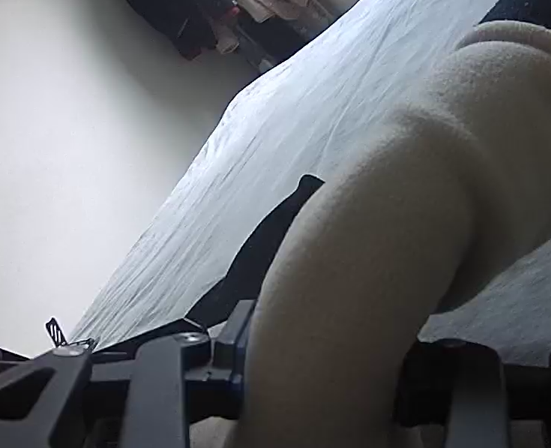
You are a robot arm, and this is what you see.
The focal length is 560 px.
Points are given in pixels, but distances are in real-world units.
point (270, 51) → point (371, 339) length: 280 centimetres
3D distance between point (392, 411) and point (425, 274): 3 centimetres
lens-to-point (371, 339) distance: 10 centimetres
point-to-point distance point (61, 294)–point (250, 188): 137 centimetres
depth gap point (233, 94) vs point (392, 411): 276 centimetres
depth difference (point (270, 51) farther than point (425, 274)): 265 centimetres
